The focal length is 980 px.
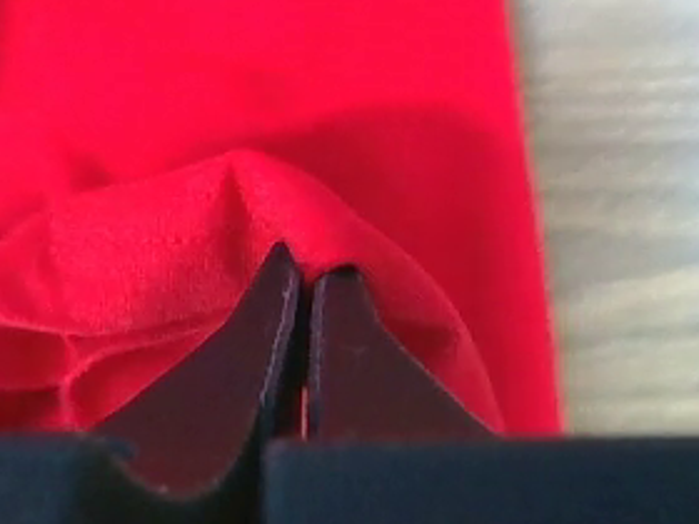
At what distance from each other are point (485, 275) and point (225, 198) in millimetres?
52

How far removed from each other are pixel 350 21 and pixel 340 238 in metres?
0.05

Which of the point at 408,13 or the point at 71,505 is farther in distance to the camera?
the point at 408,13

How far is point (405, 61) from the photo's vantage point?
172 millimetres

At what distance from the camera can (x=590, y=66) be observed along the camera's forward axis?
0.18 metres

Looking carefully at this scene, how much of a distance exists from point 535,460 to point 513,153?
14.6cm

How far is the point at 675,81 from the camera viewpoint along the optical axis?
0.17 metres

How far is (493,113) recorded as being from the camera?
0.17 metres

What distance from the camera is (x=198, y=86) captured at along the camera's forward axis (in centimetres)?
18.3

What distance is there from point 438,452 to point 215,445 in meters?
0.05

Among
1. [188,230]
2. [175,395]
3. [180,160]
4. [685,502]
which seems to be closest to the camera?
[685,502]

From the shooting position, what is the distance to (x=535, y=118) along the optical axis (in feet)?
0.60

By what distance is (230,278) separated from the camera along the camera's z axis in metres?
0.16

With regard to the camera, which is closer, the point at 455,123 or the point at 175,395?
the point at 175,395

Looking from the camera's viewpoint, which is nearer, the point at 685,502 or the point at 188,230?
the point at 685,502

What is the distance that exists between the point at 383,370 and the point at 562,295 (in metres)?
0.10

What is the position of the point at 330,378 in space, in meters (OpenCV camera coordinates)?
(-0.002, 0.011, 0.096)

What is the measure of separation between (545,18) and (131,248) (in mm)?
85

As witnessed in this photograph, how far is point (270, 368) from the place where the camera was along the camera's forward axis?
0.10 m

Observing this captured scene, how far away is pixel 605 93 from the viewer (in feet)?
0.58

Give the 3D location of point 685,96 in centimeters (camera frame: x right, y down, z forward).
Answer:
(6.1, -3.0, 17.5)

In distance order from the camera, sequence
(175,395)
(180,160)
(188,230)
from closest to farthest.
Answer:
(175,395) → (188,230) → (180,160)

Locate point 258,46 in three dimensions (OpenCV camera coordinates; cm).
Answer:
(-1.7, -4.0, 17.7)
